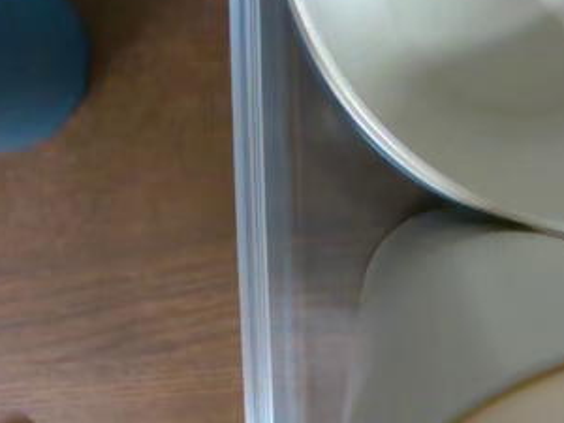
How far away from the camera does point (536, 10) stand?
0.21 meters

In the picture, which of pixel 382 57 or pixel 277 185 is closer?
pixel 382 57

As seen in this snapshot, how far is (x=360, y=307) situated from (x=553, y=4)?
0.13 meters

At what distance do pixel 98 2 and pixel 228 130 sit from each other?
0.07 meters

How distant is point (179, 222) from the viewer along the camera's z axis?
0.795ft

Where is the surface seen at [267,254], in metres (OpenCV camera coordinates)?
(-0.005, 0.017, 0.242)

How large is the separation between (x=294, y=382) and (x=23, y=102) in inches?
5.47

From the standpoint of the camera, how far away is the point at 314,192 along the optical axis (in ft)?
0.79

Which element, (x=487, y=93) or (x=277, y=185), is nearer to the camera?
(x=487, y=93)

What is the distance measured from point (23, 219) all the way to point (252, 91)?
100 mm

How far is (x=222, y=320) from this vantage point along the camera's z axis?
243 millimetres

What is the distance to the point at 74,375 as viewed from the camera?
0.807ft

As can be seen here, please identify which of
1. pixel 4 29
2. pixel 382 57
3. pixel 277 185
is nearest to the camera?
pixel 4 29

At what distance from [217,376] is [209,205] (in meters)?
0.07

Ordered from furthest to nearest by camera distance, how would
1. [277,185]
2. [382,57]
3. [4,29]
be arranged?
1. [277,185]
2. [382,57]
3. [4,29]

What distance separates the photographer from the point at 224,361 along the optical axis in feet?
0.80

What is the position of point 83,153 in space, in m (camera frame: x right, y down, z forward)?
(-0.074, -0.021, 0.242)

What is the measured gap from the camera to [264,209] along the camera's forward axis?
241mm

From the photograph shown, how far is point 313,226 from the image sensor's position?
0.789 ft

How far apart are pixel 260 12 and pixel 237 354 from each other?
0.13 meters

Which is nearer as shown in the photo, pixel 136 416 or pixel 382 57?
pixel 382 57

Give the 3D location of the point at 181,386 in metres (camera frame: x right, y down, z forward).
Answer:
(-0.039, 0.070, 0.245)

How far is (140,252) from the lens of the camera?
24.3 centimetres
